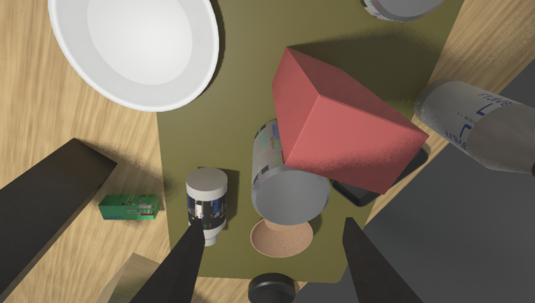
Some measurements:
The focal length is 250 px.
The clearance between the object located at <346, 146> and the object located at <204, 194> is 12.9 centimeters.
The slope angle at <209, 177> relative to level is 90°.
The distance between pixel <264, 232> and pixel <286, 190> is 19.1 centimeters.
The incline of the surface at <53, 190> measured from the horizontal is 90°.
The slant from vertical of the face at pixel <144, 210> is 90°.
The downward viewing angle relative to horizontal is 60°.
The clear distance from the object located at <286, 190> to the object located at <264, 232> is 5.2 centimeters.
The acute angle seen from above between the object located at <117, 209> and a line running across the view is 1°.
